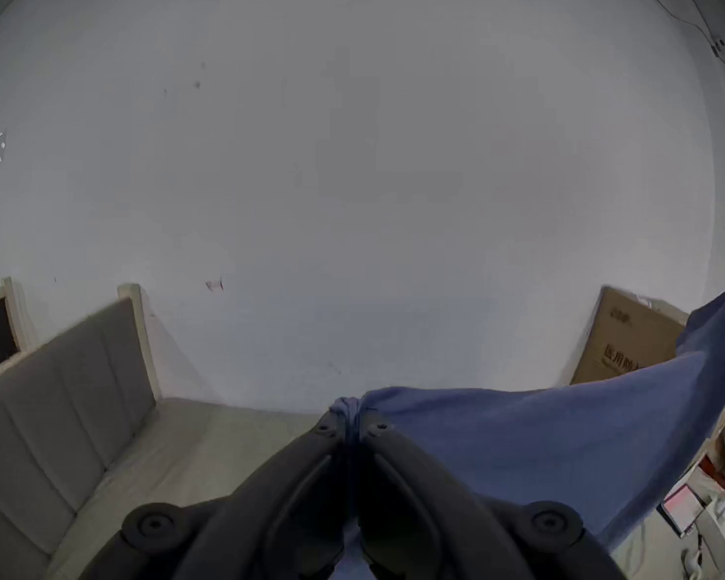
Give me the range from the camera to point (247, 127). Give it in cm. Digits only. 56.6
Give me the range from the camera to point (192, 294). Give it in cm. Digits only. 66.3
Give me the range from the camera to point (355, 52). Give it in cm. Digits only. 53.2
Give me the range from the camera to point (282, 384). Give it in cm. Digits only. 75.5
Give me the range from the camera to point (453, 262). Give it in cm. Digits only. 69.8
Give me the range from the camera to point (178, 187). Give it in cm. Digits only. 58.5
